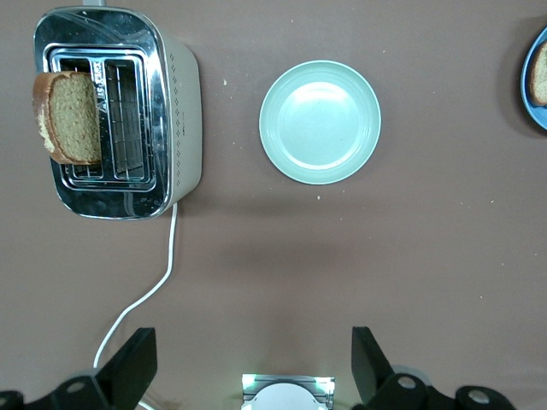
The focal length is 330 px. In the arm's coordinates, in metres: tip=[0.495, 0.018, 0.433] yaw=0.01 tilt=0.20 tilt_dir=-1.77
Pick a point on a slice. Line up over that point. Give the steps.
Slice: at (63, 96)
Going straight down, the gripper lands at: (280, 172)
Error right in the image ≈ -0.232 m
Error up in the image ≈ 0.128 m
Image right, in the arm's axes = (cos(yaw), sin(yaw)) = (cos(0.01), sin(0.01)) = (1.000, 0.010)
Image up, in the arm's axes = (-sin(yaw), cos(yaw)) = (-0.010, 1.000)
Move = error right × image right + error up × image up = -0.232 × (1.000, 0.010) + 0.128 × (-0.010, 1.000) = (-0.233, 0.126) m
New position = tip + move = (0.495, 0.018) + (-0.233, 0.126) = (0.262, 0.144) m
Length of the move = √((-0.233)² + 0.126²) = 0.265 m
Lined up to begin with (within 0.02 m)? 0.265 ≥ 0.02, so no
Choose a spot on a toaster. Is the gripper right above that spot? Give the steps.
Toaster: at (145, 77)
Going straight down, the gripper lands at: (280, 172)
Error right in the image ≈ -0.149 m
Error up in the image ≈ 0.147 m
Image right, in the arm's axes = (cos(yaw), sin(yaw)) = (cos(0.01), sin(0.01)) = (1.000, 0.010)
Image up, in the arm's axes = (-sin(yaw), cos(yaw)) = (-0.010, 1.000)
Move = error right × image right + error up × image up = -0.149 × (1.000, 0.010) + 0.147 × (-0.010, 1.000) = (-0.150, 0.146) m
New position = tip + move = (0.495, 0.018) + (-0.150, 0.146) = (0.345, 0.164) m
Length of the move = √((-0.150)² + 0.146²) = 0.209 m
Lined up (within 0.02 m)? 0.209 ≥ 0.02, so no
